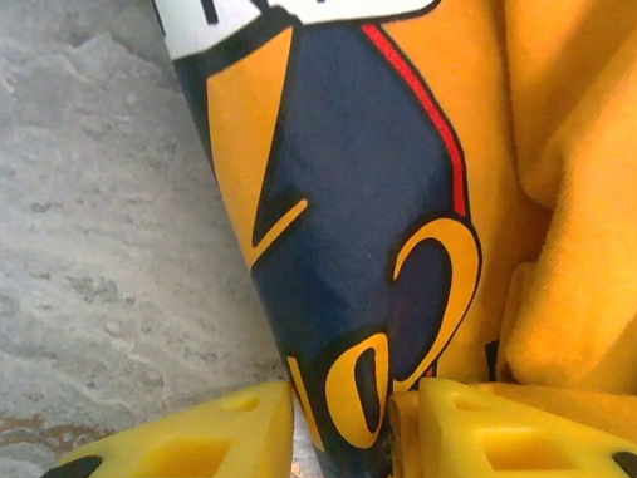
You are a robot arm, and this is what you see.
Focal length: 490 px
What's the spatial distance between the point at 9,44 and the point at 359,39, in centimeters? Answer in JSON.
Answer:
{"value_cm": 5.1}
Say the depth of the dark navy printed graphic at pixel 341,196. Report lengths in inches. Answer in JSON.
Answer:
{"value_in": 2.8}
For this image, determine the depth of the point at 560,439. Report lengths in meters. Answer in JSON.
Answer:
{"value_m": 0.066}
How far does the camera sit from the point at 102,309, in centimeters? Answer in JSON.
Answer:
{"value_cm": 8.7}
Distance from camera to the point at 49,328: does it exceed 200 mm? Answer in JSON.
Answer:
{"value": false}
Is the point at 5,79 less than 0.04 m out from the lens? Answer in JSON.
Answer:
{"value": false}
